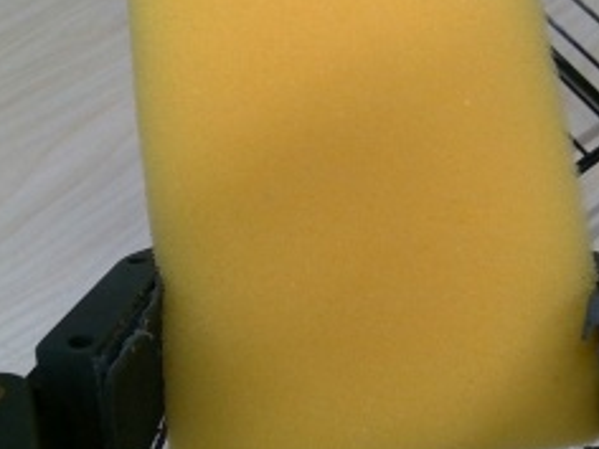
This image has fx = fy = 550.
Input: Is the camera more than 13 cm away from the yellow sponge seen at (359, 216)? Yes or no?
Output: no
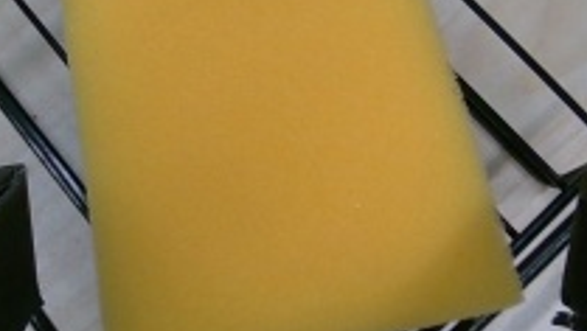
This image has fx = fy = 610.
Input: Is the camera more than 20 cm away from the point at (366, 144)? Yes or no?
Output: no
